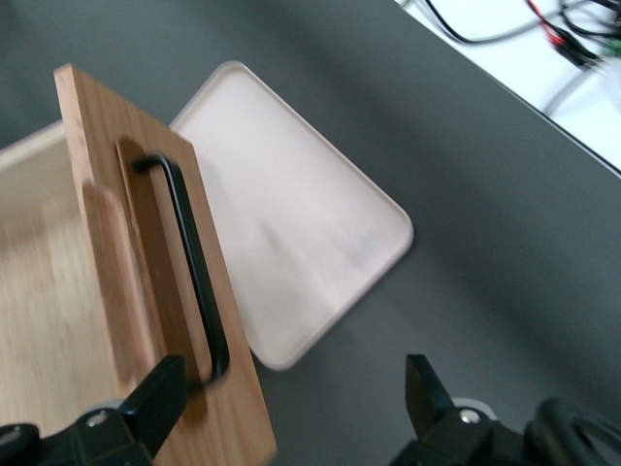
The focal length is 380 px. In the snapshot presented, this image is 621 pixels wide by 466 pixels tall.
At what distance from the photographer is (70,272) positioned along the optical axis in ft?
1.100

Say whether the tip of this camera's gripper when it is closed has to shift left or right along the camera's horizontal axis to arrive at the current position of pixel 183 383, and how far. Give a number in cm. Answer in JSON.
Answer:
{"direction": "left", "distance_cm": 4.0}

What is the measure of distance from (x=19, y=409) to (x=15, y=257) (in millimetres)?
139

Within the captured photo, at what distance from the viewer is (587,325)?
0.403 metres

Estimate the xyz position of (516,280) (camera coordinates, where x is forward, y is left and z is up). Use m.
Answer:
(0.427, -0.232, -0.054)

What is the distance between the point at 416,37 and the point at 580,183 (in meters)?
0.271

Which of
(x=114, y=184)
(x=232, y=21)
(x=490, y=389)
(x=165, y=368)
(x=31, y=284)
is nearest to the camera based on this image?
(x=165, y=368)

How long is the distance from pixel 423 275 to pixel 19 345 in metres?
0.422

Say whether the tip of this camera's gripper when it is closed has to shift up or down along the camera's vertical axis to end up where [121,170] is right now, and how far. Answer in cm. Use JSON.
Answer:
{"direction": "up", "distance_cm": 9.6}

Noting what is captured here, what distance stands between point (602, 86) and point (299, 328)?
465 millimetres

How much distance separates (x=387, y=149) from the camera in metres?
0.484

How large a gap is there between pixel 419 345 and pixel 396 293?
0.219 ft

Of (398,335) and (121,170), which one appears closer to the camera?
(121,170)

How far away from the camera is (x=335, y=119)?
508 mm

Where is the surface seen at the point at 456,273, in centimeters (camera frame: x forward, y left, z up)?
(44.6, -16.9, -4.8)

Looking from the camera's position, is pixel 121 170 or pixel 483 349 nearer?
pixel 121 170

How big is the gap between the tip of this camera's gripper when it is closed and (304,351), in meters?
0.344

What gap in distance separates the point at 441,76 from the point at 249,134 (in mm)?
271

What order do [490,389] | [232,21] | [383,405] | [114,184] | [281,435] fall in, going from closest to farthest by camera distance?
[114,184], [490,389], [383,405], [281,435], [232,21]

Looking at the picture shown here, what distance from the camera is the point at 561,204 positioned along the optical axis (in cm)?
42.2

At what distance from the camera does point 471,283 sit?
44.1 centimetres

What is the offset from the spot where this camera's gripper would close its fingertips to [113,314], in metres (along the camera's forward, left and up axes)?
(0.049, 0.101, 0.009)

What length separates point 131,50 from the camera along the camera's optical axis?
2.031 ft

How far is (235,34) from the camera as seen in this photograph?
565 mm

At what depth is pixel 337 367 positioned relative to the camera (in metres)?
0.475

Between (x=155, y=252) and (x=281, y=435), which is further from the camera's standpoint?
(x=281, y=435)

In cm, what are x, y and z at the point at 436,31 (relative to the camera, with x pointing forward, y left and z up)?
(48.6, -15.9, 26.5)
